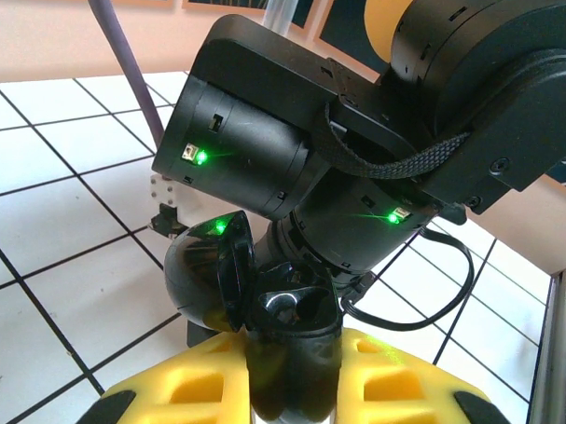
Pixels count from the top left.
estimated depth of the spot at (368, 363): 71mm
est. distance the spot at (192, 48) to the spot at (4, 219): 483mm
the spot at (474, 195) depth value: 135mm
